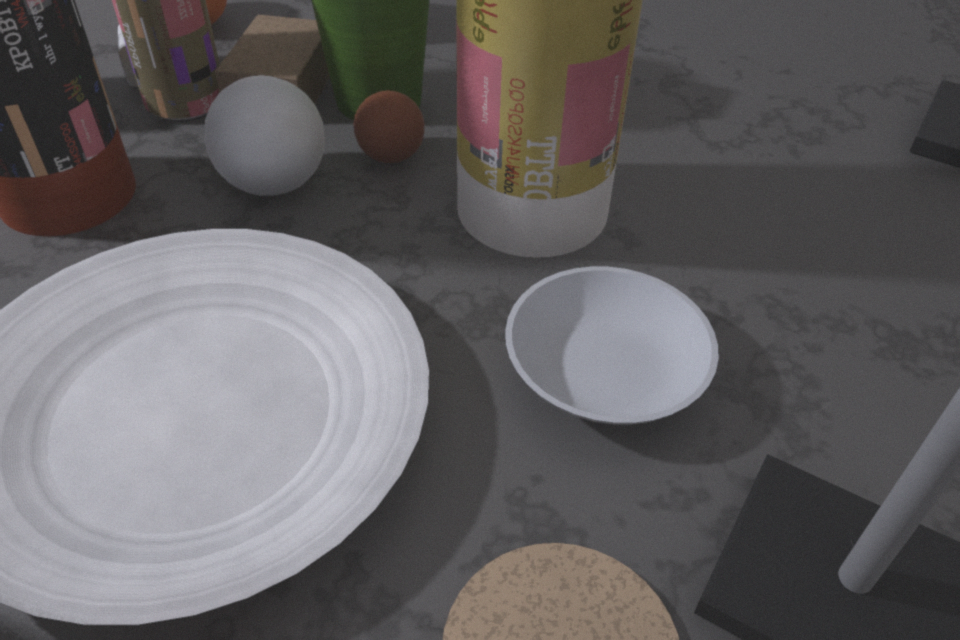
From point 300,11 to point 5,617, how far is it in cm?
49.3

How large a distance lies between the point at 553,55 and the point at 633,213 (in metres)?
0.140

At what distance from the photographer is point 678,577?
334mm

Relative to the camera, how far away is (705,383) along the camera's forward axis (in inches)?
14.80

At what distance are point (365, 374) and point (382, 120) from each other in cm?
17.4

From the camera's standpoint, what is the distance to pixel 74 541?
33.1cm

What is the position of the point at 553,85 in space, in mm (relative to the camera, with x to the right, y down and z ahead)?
(34, -108, 389)

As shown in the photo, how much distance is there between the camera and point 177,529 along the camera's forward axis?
0.340 metres

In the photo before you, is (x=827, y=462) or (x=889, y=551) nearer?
(x=889, y=551)

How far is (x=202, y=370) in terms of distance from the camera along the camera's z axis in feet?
1.308

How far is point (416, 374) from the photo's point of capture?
37.7cm

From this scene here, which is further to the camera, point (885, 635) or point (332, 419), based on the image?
point (332, 419)

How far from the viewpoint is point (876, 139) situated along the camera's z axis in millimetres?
550

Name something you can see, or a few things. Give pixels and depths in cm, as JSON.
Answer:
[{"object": "plate", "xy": [196, 422], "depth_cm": 37.8}]

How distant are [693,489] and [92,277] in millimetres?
305

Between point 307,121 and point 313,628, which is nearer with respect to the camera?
point 313,628

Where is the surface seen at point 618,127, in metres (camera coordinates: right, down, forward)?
(0.071, -0.098, 0.432)

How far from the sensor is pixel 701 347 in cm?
39.8
